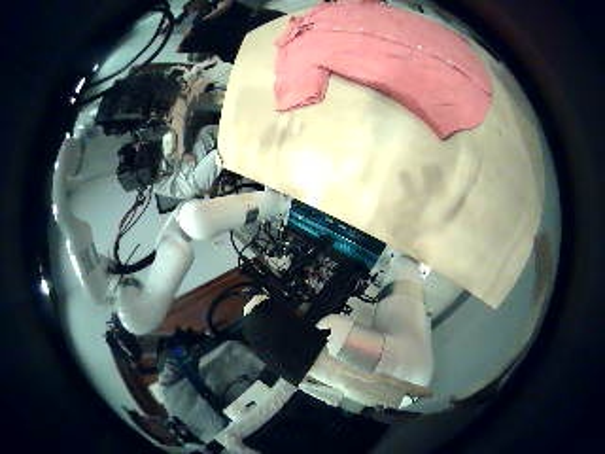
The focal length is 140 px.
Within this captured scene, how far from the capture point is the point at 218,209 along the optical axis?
319mm

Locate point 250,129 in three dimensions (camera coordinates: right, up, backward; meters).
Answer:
(-0.172, 0.340, -0.446)

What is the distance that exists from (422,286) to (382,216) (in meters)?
0.167

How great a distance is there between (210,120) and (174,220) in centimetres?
208.9

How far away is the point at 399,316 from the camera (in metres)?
0.150

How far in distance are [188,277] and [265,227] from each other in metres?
1.375

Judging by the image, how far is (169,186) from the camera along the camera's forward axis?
1.033 m

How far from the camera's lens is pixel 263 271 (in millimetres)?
267

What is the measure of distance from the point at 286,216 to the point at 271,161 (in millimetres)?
196

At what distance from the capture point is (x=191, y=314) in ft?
3.287

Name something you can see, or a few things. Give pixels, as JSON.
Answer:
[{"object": "shirt", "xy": [379, 67]}]

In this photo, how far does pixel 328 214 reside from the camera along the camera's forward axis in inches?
16.58

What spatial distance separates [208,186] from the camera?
1.196 meters

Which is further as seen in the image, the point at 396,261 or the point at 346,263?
the point at 346,263

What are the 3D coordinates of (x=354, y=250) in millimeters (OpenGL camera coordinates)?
(165, -81, -396)

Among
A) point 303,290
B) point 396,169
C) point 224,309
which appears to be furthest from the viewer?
point 224,309

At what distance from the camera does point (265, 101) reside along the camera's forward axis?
1.227 ft

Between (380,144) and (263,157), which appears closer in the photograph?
(380,144)
